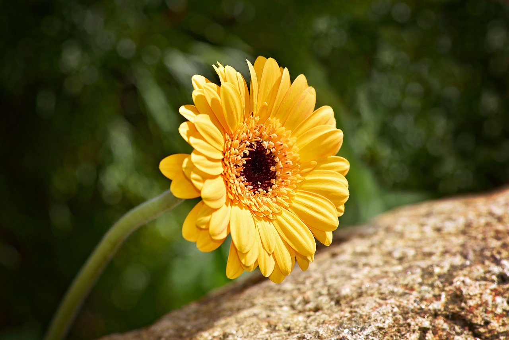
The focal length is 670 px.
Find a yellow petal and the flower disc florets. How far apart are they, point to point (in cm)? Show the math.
Yellow petal: at (269, 83), depth ≈ 27.0 cm
Flower disc florets: at (261, 167), depth ≈ 27.5 cm
Offset across the image ≈ 3.4 cm
Depth offset = 27.5 − 27.0 = 0.5 cm
Distance = √(offset across the image² + depth offset²) = √(3.4² + 0.5²) = 3.4 cm
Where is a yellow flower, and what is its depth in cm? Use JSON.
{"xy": [260, 169], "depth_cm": 27.4}
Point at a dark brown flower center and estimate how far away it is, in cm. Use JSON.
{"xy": [259, 168], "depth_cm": 27.5}
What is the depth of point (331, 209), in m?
0.269
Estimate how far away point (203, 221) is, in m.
0.244
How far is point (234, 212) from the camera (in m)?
0.254
